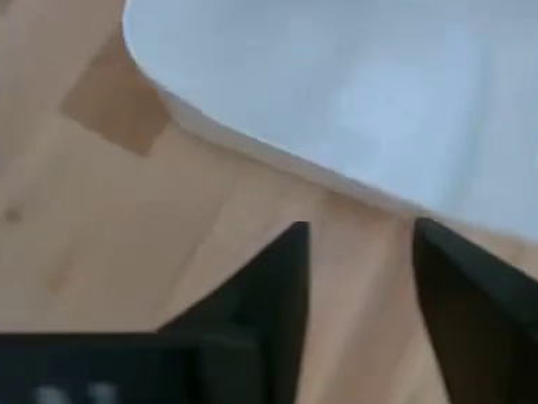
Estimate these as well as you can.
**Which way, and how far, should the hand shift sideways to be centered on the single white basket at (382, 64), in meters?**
right: 0.032 m

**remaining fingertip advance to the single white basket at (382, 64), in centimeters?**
18.3 cm

